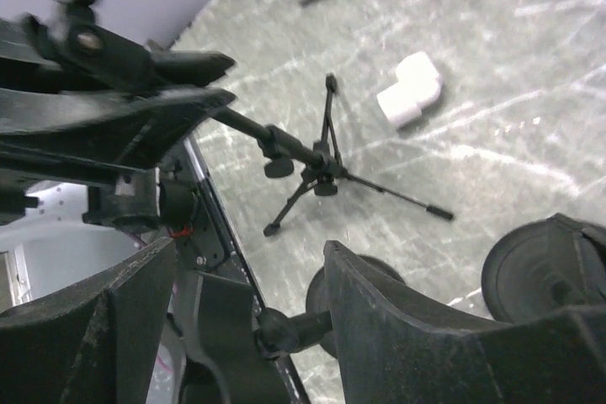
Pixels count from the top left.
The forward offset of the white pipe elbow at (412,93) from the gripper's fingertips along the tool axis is 0.21 meters.
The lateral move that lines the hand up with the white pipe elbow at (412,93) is 0.14 meters right.
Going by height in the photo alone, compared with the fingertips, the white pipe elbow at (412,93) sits higher.
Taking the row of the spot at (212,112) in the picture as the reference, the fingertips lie below it.
